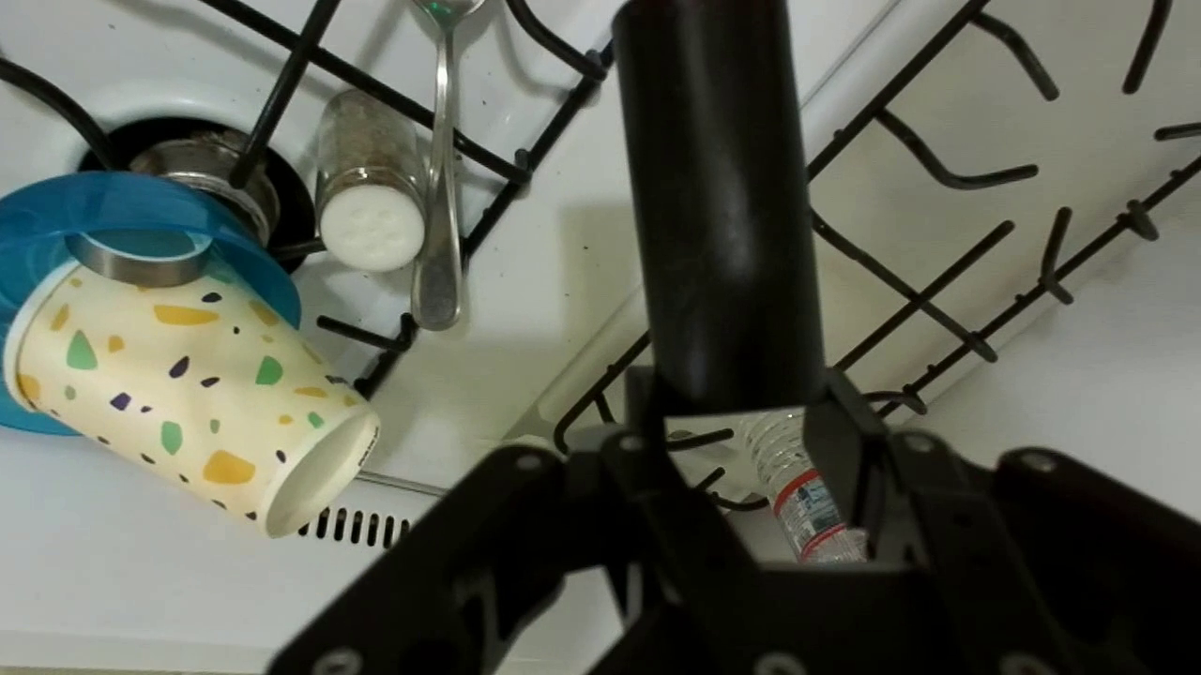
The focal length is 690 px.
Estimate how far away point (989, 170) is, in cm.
39.6
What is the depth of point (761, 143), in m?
0.144
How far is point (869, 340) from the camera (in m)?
0.471
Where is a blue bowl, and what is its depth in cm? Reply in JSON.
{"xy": [101, 200], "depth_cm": 23.9}
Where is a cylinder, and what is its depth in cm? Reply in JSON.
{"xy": [702, 52], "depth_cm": 14.1}
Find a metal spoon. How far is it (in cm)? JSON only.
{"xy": [439, 263], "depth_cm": 30.8}
